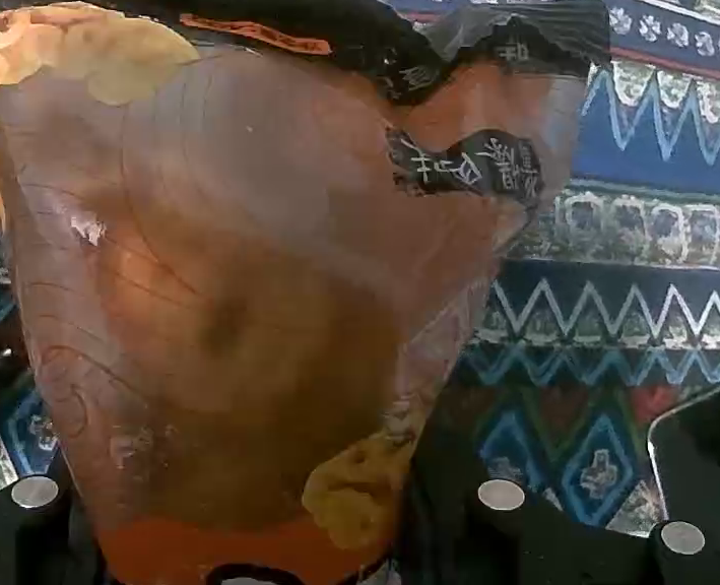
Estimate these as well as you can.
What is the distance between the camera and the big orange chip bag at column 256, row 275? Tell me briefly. Around 2.7 inches.
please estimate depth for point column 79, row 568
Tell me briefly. Around 2.8 inches.
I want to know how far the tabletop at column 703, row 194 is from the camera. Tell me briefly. Around 8.6 inches.
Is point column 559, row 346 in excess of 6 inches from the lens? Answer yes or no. yes
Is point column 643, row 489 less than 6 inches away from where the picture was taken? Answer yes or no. no
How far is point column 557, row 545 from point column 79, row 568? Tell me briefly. The distance is about 2.4 inches.
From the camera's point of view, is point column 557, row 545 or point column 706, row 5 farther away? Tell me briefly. The farther one is point column 706, row 5.
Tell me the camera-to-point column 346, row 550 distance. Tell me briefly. About 3.2 inches.
